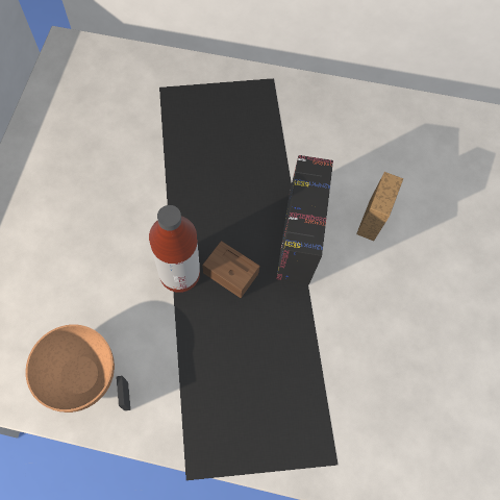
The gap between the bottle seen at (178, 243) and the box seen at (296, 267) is 12.2 cm.
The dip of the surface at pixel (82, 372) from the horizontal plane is 0 degrees.
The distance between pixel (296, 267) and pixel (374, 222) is 14.7 cm.
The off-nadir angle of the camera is 23 degrees.
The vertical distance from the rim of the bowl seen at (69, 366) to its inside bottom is 6.1 cm.
